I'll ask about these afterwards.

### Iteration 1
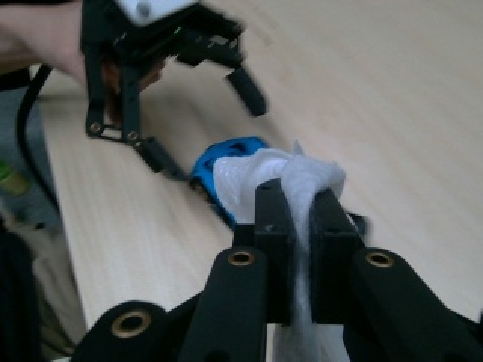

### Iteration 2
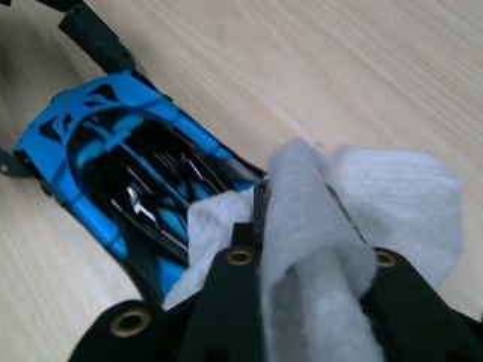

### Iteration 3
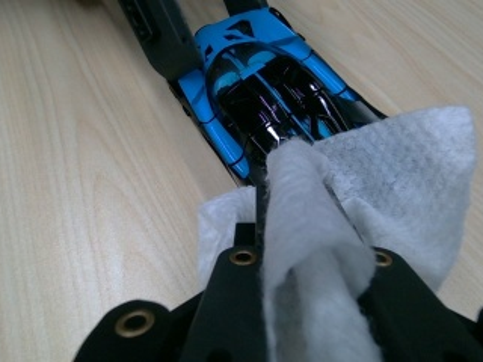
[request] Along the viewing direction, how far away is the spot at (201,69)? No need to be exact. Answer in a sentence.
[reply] The picture puts the spot at (201,69) at a depth of 15 cm.
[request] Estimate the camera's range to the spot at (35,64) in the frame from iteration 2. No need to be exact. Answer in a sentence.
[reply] The z-distance from the camera to the spot at (35,64) in the frame from iteration 2 is 20 cm.
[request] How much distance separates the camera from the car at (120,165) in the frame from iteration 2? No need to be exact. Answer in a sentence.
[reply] The car at (120,165) in the frame from iteration 2 appears at a camera distance of 13 cm.
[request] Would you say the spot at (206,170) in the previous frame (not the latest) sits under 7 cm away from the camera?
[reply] No
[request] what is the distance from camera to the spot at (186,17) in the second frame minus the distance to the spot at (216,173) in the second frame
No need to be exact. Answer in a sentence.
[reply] Depth-wise, the spot at (186,17) in the second frame exceeds the spot at (216,173) in the second frame by 8 cm.
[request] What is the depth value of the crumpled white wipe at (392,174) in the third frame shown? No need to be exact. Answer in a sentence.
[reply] The scene depth at the crumpled white wipe at (392,174) in the third frame shown is 10 cm.
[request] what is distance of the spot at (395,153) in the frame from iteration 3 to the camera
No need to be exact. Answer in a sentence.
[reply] The spot at (395,153) in the frame from iteration 3 is at a depth of 10 cm.
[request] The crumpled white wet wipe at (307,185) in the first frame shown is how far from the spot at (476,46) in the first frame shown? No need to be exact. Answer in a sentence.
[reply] The crumpled white wet wipe at (307,185) in the first frame shown lies at a distance from the spot at (476,46) in the first frame shown of about 39 cm.
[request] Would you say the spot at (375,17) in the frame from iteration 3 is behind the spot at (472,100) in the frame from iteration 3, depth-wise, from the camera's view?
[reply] Yes
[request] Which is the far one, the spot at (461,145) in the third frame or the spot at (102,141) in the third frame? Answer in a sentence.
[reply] Comparing the spot at (461,145) in the third frame with the spot at (102,141) in the third frame, the object at greater depth is the spot at (102,141) in the third frame.
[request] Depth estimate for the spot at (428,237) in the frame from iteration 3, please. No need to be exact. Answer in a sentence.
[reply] Along the camera's viewing axis, the spot at (428,237) in the frame from iteration 3 is 10 cm out.
